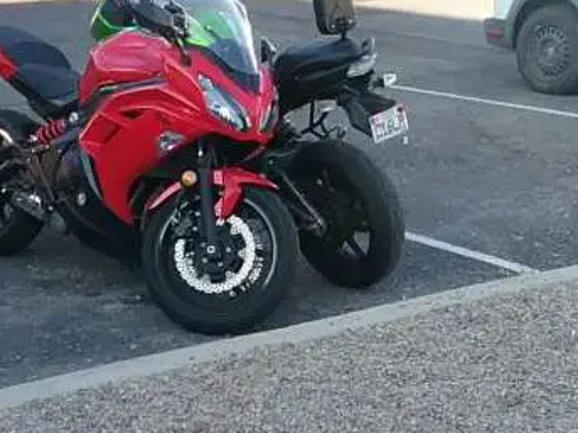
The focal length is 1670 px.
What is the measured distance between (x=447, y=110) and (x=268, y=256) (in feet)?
18.8

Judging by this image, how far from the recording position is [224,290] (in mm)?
6479

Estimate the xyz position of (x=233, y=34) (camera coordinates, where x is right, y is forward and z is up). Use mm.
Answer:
(-222, 6684, 727)

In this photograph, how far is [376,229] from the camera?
273 inches

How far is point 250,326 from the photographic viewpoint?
6495 mm

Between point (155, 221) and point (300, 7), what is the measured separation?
1305 cm

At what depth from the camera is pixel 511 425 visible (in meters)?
5.10

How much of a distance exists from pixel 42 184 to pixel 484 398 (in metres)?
2.72

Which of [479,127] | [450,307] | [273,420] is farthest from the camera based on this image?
[479,127]

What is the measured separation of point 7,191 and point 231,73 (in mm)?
1551

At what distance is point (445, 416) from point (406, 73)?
9.06 metres

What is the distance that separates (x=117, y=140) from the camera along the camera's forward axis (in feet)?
22.4

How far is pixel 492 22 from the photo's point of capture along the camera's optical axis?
43.2 ft

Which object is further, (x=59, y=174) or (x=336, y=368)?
(x=59, y=174)

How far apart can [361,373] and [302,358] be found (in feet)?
0.88

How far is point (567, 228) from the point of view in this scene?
335 inches

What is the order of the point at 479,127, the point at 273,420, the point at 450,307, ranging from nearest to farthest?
the point at 273,420, the point at 450,307, the point at 479,127

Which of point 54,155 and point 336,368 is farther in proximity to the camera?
point 54,155

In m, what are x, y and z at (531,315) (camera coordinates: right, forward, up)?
(0.91, 6.26, -0.37)

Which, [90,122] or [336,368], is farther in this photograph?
[90,122]

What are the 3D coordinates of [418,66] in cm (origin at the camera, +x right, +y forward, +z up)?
(112, 1446, 130)

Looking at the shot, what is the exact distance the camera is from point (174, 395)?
541cm

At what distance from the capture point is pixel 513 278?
7035mm
